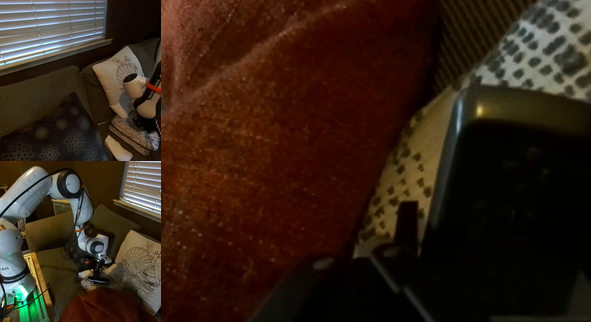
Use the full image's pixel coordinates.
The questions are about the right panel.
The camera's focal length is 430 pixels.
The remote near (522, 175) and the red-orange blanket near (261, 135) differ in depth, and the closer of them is the remote.
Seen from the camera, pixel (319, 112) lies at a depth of 201 millimeters.
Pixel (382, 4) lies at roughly 232 millimeters from the camera.
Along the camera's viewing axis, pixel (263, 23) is 255 millimeters out.
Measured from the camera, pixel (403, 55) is 236 millimeters away.
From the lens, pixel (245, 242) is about 178 millimeters away.
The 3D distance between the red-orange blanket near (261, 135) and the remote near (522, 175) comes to 115 millimeters.
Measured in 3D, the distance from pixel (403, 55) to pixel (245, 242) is 126 millimeters.
